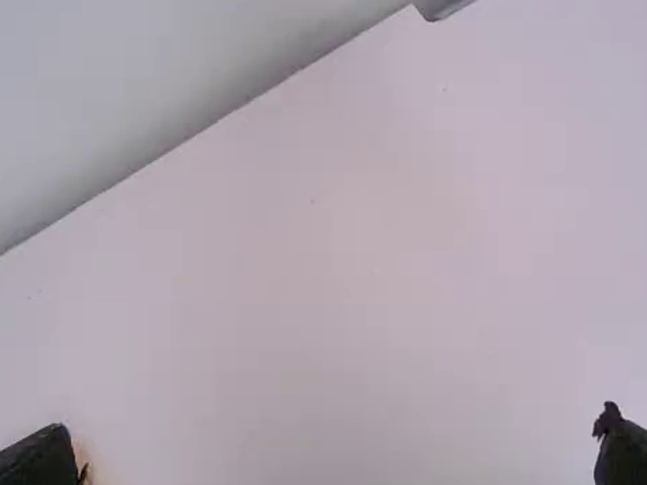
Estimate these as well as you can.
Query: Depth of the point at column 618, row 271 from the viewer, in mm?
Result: 269 millimetres
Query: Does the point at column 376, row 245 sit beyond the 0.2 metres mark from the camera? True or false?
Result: true
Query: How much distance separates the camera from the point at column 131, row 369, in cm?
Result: 34.7 centimetres
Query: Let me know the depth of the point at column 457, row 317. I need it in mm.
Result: 288 millimetres
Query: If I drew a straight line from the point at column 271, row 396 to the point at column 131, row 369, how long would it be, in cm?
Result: 10.3 centimetres
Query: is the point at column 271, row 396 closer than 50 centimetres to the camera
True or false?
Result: true
